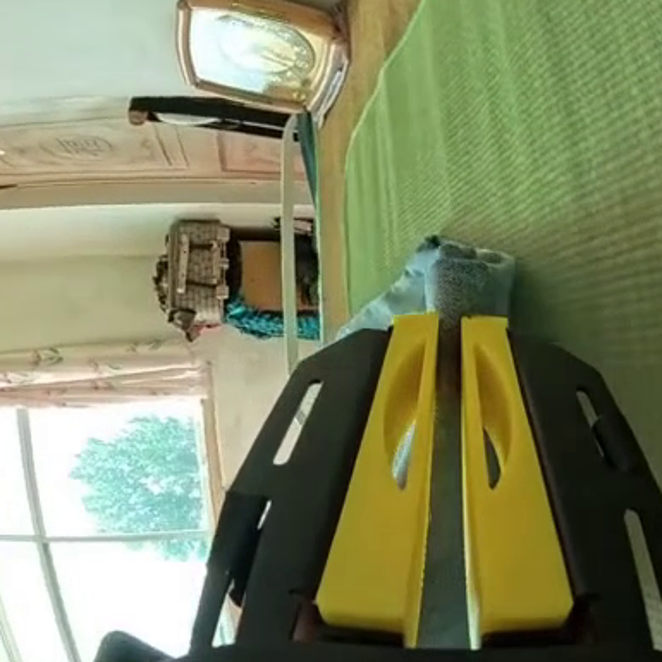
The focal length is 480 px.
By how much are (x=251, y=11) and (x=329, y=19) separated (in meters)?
0.188

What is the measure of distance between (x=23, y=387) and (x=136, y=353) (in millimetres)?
1075

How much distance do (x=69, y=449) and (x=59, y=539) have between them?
84.4 cm

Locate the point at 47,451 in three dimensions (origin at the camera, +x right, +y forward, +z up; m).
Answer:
(-2.511, 3.837, -1.008)

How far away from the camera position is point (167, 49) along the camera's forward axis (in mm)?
1255

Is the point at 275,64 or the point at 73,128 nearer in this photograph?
the point at 275,64

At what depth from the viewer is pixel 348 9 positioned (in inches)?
38.68

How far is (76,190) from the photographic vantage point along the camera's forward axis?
8.354 ft

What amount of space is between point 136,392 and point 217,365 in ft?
2.249

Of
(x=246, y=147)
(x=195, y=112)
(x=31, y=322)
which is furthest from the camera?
(x=31, y=322)

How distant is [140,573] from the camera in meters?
3.934

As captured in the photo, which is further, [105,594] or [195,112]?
[105,594]

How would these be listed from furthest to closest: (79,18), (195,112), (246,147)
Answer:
1. (246,147)
2. (195,112)
3. (79,18)

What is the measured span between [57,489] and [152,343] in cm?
161.6

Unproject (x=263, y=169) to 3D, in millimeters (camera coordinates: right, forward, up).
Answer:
(-383, 2535, 860)

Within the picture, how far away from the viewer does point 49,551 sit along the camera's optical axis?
380.4cm

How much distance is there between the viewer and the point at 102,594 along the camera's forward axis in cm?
387.0

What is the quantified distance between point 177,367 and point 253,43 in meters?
3.015

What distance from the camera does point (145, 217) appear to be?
2937mm

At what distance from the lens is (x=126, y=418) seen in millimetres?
3921

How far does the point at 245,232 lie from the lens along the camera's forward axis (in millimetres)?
3261

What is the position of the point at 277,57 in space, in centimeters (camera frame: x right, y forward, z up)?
(-17.2, 118.8, 72.5)

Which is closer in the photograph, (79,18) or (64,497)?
(79,18)
